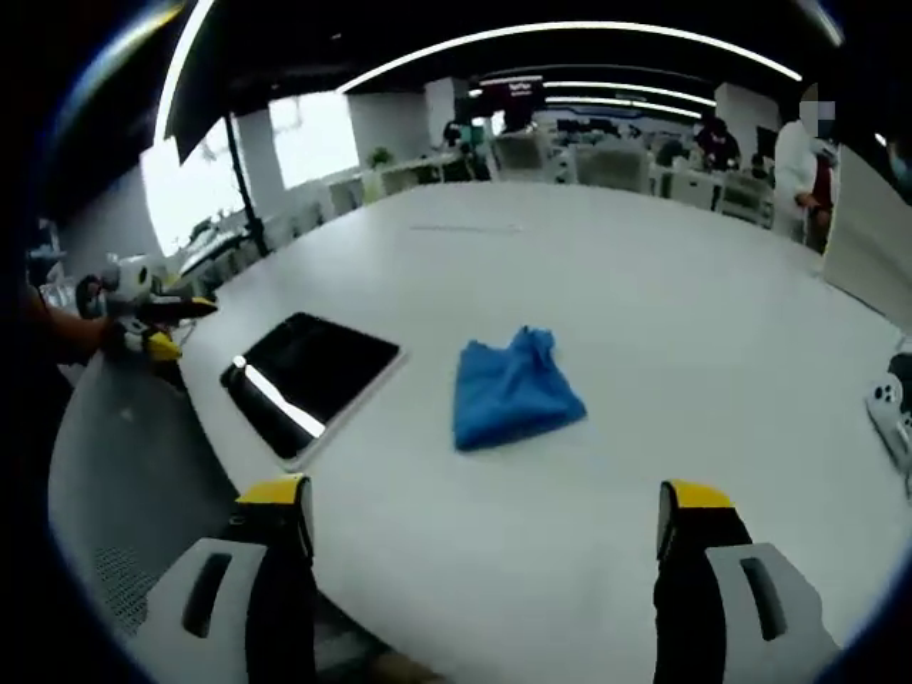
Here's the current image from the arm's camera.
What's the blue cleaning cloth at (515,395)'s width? 3.4 inches
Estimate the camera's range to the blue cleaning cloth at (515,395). 8.4 inches
